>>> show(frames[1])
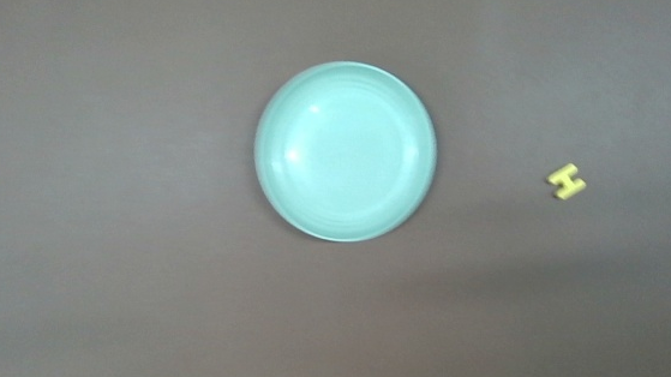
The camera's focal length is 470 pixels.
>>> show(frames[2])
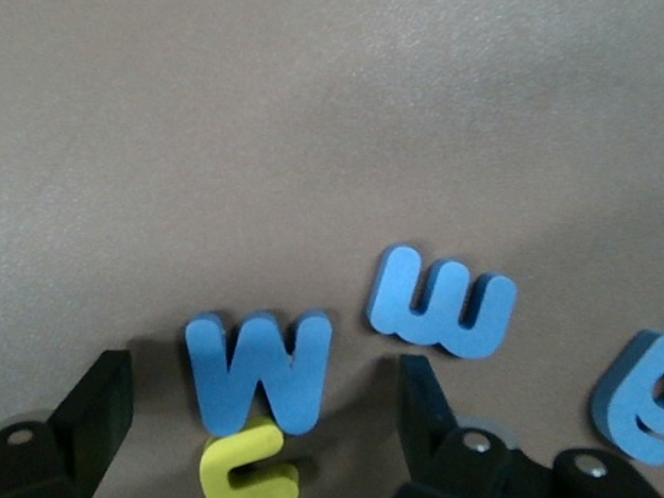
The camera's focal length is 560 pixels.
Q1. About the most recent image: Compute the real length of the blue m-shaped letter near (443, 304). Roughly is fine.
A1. At its longest, the blue m-shaped letter near (443, 304) measures roughly 4 centimetres.

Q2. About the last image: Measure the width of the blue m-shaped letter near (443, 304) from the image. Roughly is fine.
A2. The physical width of the blue m-shaped letter near (443, 304) comes out to 2 centimetres.

